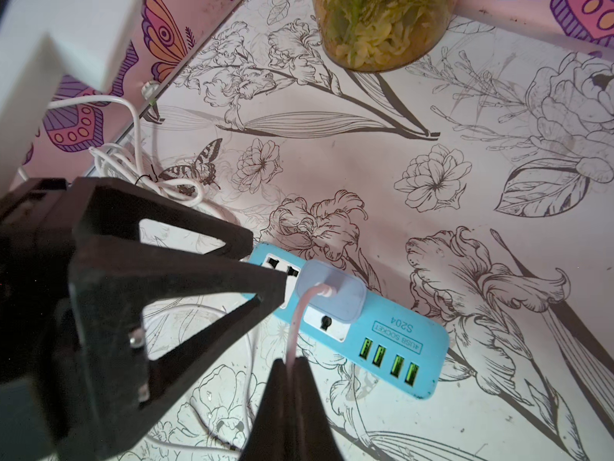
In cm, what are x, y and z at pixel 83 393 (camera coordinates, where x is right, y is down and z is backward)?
(-5.9, 4.0, -6.5)

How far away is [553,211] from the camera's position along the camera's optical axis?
0.218m

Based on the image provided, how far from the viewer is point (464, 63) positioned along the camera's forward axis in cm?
27.1

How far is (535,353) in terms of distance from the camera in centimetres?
19.5

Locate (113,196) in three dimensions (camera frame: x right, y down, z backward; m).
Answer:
(-0.089, -0.014, -0.112)

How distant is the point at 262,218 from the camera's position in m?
0.267

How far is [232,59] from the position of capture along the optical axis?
343mm

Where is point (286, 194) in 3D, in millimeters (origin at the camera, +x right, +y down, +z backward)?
(-22, -35, -269)

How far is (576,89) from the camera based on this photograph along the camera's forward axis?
0.794 ft

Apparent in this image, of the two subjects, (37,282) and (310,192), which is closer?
(37,282)

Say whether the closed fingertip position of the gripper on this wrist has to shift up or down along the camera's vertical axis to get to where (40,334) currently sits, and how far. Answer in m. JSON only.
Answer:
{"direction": "up", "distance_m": 0.024}

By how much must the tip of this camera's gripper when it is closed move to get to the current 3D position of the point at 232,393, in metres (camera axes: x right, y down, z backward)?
(-0.060, 0.084, -0.130)

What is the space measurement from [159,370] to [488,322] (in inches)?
8.72

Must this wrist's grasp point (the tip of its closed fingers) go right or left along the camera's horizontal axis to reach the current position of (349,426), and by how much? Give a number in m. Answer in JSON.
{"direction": "right", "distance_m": 0.038}

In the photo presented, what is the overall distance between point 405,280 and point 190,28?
0.490 metres

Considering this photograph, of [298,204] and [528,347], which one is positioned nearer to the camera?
[528,347]

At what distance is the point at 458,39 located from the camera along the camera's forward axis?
11.03 inches

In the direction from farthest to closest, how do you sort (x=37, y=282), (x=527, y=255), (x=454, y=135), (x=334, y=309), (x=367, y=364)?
(x=454, y=135)
(x=527, y=255)
(x=367, y=364)
(x=334, y=309)
(x=37, y=282)

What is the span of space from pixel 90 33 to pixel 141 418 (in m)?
0.104

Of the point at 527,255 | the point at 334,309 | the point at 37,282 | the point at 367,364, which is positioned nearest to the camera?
the point at 37,282

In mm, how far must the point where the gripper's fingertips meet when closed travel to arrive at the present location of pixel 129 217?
98

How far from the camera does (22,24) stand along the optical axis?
55 millimetres

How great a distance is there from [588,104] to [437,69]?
125 mm

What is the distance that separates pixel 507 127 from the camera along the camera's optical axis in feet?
0.800

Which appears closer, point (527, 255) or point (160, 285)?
point (160, 285)

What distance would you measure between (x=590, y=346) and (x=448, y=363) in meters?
0.089

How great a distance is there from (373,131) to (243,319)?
227 mm
